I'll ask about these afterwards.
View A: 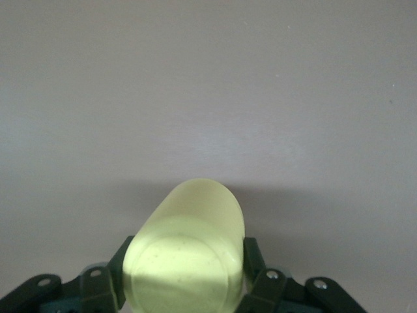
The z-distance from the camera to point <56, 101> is 27.8 centimetres.
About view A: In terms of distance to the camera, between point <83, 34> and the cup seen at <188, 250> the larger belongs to point <83, 34>.
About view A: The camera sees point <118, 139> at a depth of 27.0 centimetres.
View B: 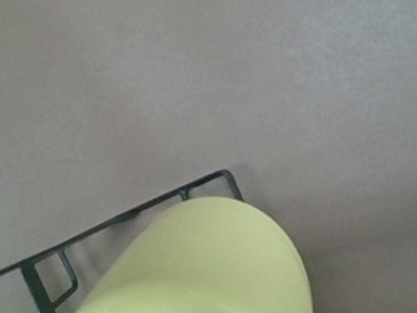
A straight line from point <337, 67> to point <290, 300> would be 18.6 centimetres long.
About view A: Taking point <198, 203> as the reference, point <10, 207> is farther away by 13.6 centimetres.
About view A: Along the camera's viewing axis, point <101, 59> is 27.5 centimetres out.
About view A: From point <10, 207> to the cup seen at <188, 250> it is 27.1 centimetres.
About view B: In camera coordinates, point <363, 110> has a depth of 29.9 centimetres.
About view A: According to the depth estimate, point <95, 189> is 26.9 centimetres from the camera.
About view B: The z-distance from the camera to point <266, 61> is 30.8 centimetres.
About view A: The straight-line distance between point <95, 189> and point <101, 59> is 14.2 centimetres.
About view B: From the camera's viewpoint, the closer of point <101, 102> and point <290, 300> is point <290, 300>.
